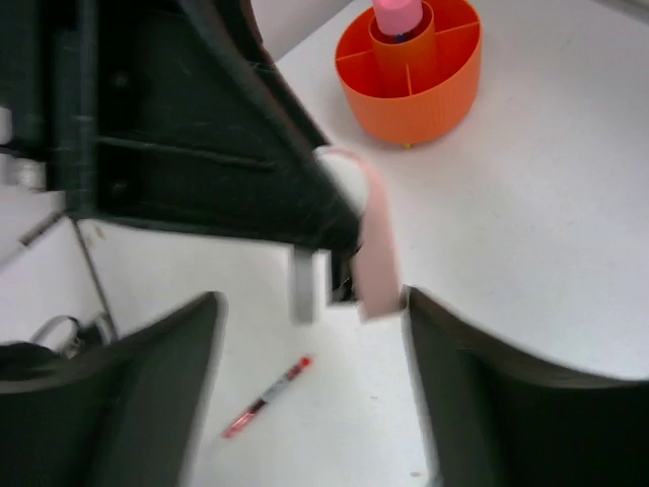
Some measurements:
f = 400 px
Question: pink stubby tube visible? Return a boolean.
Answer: true

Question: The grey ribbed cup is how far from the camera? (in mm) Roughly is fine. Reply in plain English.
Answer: This image doesn't seem to have a grey ribbed cup in it.

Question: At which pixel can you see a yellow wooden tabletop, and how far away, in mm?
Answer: The camera can't see the yellow wooden tabletop from here.

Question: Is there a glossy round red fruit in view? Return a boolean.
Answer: false

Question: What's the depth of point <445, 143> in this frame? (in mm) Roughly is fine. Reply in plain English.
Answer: Looks like 452 millimetres.

